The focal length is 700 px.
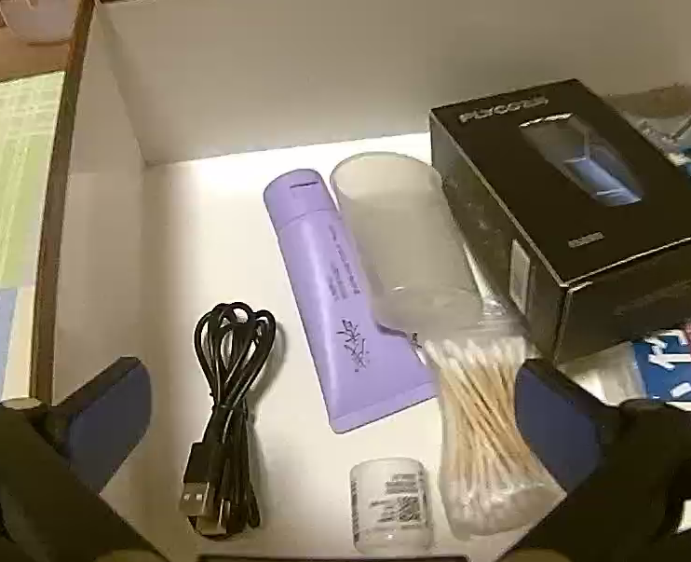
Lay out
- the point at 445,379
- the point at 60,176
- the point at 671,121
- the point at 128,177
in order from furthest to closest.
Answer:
the point at 671,121 → the point at 128,177 → the point at 445,379 → the point at 60,176

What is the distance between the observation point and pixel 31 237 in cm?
31.8

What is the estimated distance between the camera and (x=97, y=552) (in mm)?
66

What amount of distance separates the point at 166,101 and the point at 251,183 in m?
0.059

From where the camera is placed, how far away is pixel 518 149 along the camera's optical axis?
0.274 m

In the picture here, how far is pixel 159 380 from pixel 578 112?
0.711 feet

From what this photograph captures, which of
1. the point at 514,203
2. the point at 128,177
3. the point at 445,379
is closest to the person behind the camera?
the point at 514,203

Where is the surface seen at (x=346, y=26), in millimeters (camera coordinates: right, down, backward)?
(1, -107, -280)

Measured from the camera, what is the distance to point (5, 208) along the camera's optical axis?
326mm

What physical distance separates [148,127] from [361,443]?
0.174 metres

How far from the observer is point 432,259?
0.940 ft

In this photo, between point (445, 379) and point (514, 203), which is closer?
point (514, 203)

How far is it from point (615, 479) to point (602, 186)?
18.9 centimetres

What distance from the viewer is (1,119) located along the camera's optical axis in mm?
355

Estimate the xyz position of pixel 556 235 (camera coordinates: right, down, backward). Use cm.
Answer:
(7.3, -1.5, -23.4)

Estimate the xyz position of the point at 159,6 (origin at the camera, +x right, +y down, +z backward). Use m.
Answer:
(-0.075, -0.109, -0.256)

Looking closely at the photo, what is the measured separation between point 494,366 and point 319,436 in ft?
0.245

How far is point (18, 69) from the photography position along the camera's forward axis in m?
0.364

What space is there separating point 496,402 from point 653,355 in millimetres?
66

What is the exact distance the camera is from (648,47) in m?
0.315

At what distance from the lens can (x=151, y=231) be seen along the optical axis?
32.0 cm

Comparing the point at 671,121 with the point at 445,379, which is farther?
the point at 671,121

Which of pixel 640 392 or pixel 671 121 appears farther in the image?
pixel 671 121
